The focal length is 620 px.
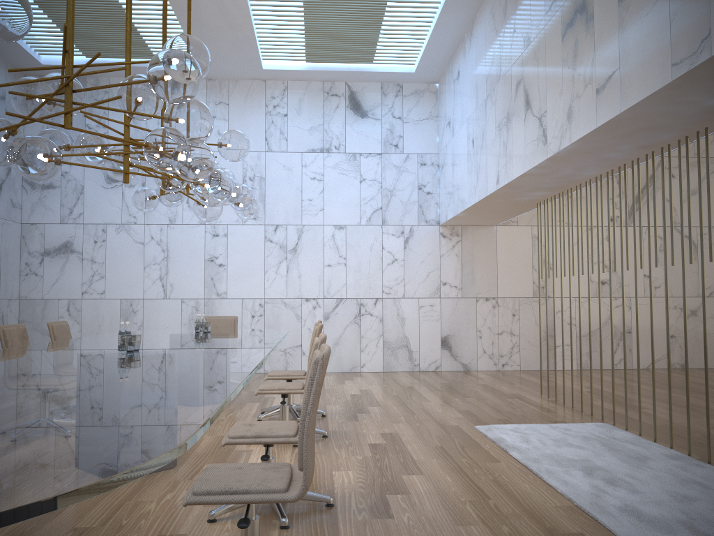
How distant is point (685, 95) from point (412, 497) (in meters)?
3.07

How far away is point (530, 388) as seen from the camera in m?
8.45

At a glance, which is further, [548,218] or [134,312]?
[134,312]

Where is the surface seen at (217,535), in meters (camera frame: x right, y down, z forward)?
(-0.71, 1.36, 3.15)

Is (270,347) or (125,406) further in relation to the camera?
(270,347)

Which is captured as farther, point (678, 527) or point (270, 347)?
point (270, 347)

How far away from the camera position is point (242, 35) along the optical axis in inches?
349

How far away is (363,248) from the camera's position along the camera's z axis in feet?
34.7

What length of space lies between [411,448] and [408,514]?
156 centimetres

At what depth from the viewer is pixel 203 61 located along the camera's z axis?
3.63m

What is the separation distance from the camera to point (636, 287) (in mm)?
5514

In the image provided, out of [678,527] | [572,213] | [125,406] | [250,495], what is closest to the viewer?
[125,406]

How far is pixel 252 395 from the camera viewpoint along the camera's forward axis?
791 centimetres

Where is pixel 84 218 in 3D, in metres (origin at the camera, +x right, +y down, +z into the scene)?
(-4.55, -0.83, 10.30)

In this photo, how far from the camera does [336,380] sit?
9.44 metres

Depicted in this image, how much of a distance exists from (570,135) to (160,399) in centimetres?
420

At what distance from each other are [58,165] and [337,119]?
715 cm

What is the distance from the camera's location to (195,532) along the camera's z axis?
319cm

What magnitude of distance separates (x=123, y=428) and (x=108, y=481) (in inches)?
20.4

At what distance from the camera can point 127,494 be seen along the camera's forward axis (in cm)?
384

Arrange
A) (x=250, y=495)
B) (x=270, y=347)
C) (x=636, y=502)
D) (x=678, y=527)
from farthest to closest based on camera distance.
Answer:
(x=270, y=347) → (x=636, y=502) → (x=678, y=527) → (x=250, y=495)

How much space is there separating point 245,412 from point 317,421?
100cm

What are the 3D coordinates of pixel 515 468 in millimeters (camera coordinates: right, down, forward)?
(1128, 1426, 4397)
